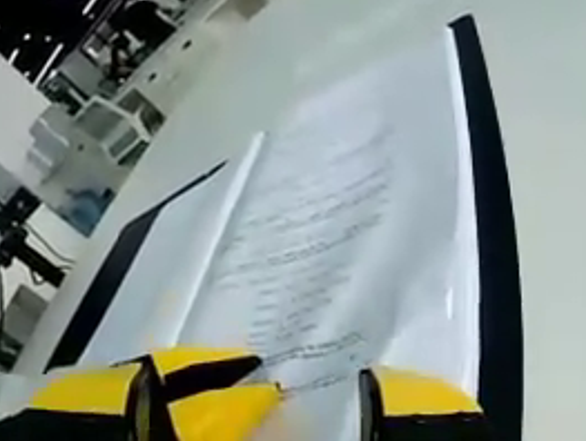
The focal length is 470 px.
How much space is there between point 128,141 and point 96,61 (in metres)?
2.159

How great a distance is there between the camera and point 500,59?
245 mm

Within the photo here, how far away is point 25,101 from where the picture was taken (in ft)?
13.083

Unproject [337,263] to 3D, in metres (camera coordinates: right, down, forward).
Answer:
(0.021, 0.021, 0.224)

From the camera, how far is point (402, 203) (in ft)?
0.720

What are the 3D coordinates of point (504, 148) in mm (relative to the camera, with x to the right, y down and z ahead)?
(98, -31, 200)

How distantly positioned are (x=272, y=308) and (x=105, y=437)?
161mm

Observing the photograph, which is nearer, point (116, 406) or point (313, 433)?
point (116, 406)

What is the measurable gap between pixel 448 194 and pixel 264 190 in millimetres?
160

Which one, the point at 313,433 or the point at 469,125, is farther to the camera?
the point at 469,125

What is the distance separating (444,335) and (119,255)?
46.3cm

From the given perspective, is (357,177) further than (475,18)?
No

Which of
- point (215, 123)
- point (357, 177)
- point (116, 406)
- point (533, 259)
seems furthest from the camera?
point (215, 123)

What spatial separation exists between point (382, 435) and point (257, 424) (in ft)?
0.374

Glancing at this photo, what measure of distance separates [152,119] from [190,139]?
2.795 meters

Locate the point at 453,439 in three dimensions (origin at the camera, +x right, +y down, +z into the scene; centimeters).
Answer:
(3.1, 4.2, 8.0)

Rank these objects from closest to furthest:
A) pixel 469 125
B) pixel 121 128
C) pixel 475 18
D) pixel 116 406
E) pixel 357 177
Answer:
pixel 116 406
pixel 469 125
pixel 357 177
pixel 475 18
pixel 121 128

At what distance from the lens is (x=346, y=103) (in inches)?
13.18

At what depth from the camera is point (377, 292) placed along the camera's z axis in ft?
0.627

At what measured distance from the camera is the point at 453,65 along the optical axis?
0.887ft

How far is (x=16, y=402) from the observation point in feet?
0.578

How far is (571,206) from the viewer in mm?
156

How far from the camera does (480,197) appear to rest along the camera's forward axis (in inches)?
7.50
